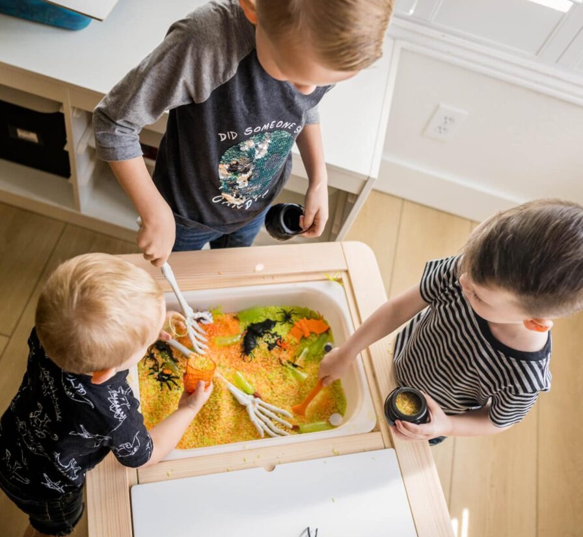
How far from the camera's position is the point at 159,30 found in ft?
4.29

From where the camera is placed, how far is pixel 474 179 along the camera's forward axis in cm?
183

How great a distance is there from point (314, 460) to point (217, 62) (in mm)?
600

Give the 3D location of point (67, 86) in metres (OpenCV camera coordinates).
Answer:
(-0.48, -0.39, 1.21)

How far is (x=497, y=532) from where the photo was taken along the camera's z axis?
1475 mm

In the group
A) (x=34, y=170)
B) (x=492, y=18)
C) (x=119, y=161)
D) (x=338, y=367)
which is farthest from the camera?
(x=34, y=170)

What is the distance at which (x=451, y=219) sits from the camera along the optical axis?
194 centimetres

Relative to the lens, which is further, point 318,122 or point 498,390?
point 318,122

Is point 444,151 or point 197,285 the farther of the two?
point 444,151

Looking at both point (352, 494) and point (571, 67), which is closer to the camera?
point (352, 494)

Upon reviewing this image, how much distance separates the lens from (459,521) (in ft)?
4.84

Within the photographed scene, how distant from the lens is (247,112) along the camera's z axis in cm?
83

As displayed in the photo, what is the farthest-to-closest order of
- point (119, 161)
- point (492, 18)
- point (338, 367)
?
point (492, 18) > point (338, 367) > point (119, 161)

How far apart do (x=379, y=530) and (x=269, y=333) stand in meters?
0.39

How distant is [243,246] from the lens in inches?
51.3

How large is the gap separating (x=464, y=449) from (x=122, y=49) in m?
1.34

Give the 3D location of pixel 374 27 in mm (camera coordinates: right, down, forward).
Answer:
(89, -258, 600)

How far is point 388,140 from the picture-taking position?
1786 mm

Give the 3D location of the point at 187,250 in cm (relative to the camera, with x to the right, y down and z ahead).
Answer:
(-21, -3, 112)

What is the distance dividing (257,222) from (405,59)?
671mm

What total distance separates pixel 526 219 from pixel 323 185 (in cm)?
45

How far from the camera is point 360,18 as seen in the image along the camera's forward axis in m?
0.58

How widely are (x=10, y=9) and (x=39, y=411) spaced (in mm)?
915
